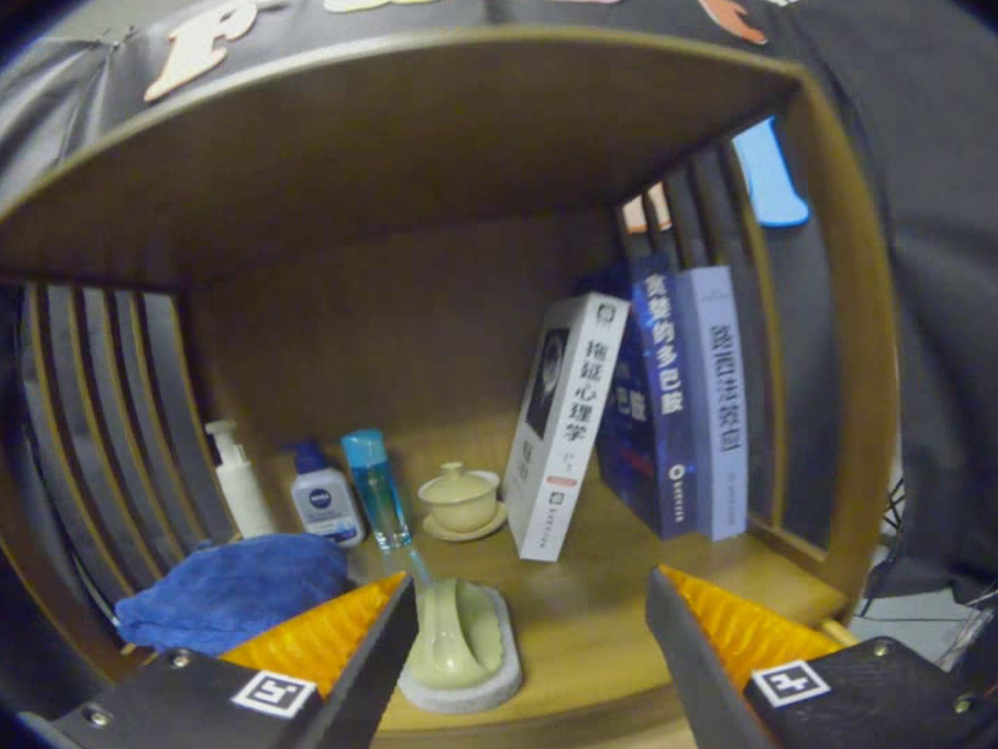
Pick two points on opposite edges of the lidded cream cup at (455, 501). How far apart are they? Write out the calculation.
True size ≈ 7.8 cm
Endpoints: (419, 507), (498, 496)
Size in pixels = √((498 − 419)² + (507 − 496)²) = 80 px
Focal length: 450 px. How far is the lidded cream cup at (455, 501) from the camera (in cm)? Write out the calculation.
Distance = focal length × true size / size in pixels = 450 × 7.8 / 80 = 43.9 cm
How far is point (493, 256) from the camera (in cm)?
49.4
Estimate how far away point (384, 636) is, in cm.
10.3
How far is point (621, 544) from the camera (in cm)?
38.3
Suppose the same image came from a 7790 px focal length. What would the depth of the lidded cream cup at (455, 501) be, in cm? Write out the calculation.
Distance = focal length × true size / size in pixels = 7790 × 7.8 / 80 = 759.5 cm
